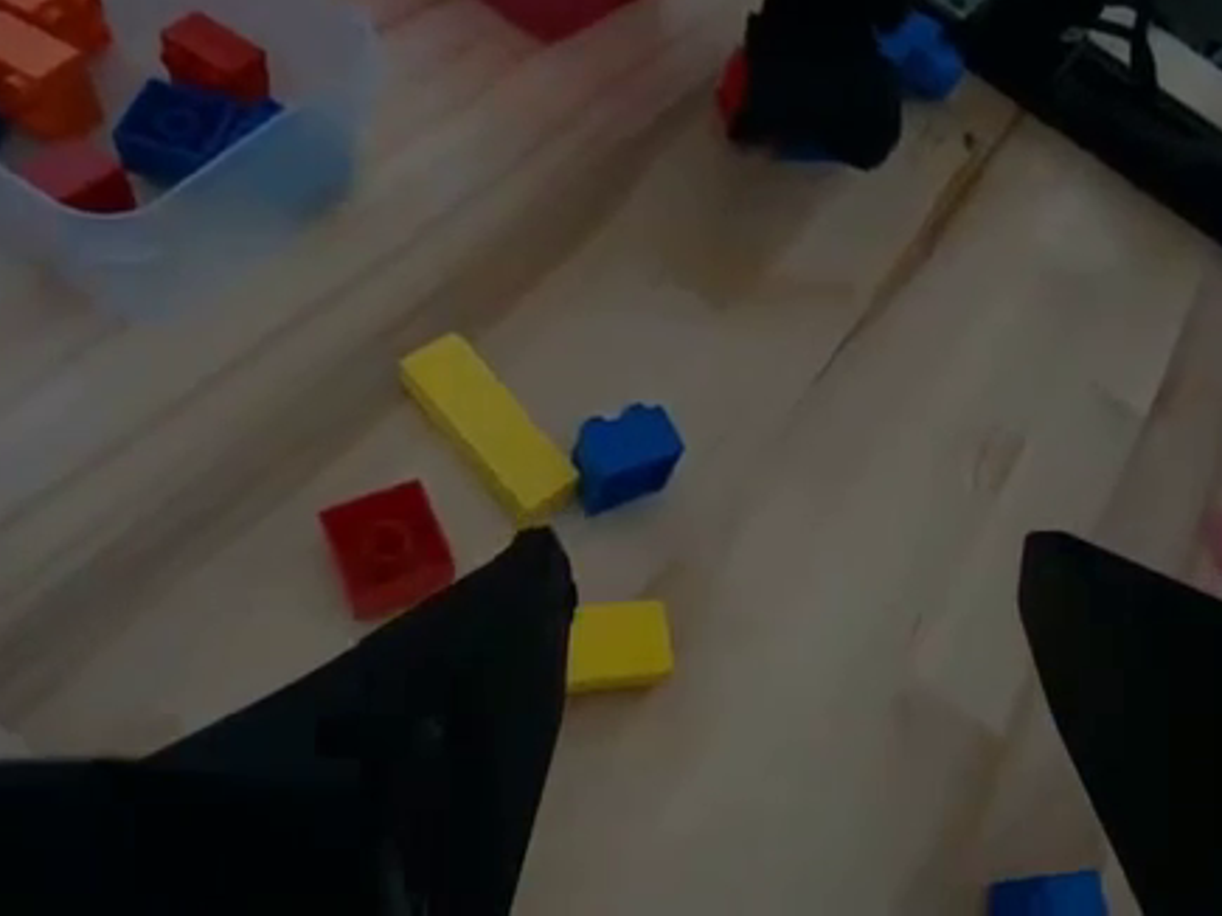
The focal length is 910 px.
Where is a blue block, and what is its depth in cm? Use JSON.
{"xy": [627, 448], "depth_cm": 30.7}
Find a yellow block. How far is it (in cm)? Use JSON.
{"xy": [473, 408], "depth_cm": 31.7}
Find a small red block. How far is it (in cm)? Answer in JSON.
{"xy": [386, 535], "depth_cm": 27.7}
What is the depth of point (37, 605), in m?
0.259
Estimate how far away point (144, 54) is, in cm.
36.7
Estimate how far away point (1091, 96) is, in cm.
52.8
